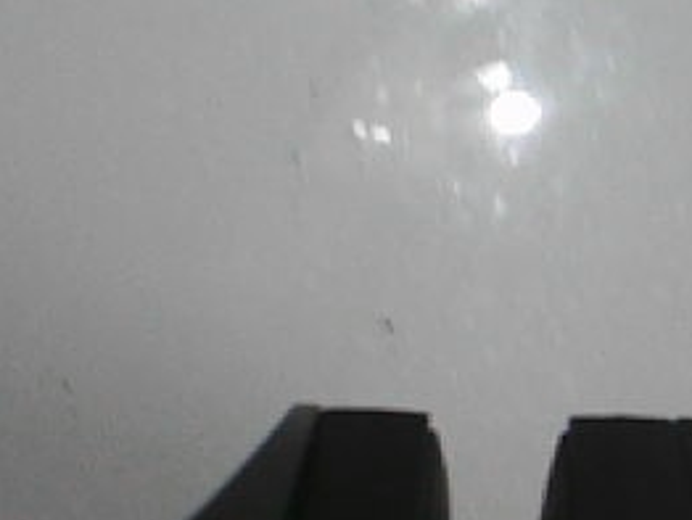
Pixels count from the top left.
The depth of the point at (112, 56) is 0.345 m.
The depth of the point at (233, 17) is 0.344 m.
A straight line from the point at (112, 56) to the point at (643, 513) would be 0.271 m long.
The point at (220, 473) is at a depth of 0.292 m.
